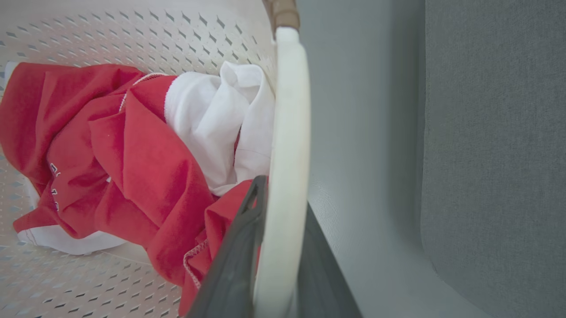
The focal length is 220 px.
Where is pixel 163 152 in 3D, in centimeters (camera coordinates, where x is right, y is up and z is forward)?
(-8.6, 1.6, 15.2)

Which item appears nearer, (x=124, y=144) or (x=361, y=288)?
(x=124, y=144)

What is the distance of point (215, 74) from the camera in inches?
7.43

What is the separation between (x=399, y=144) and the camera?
19.0 cm

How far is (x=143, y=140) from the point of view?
0.503 feet

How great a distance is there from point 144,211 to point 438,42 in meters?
0.280

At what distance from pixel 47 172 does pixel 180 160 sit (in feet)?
0.492

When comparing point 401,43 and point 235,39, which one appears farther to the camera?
point 401,43

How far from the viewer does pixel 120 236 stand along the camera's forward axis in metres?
0.175

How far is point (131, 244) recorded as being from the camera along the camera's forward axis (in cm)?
20.5

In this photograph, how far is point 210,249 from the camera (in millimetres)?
119

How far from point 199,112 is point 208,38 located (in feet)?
0.176

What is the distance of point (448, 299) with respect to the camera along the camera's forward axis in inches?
6.80

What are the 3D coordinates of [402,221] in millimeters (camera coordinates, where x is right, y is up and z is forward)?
(101, -39, 185)

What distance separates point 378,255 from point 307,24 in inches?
8.89

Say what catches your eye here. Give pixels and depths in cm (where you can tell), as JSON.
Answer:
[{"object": "grey sofa", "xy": [495, 132]}, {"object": "white garment", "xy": [212, 119], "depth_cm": 15.6}]

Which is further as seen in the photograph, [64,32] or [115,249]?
[115,249]

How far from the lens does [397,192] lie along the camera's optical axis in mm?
188
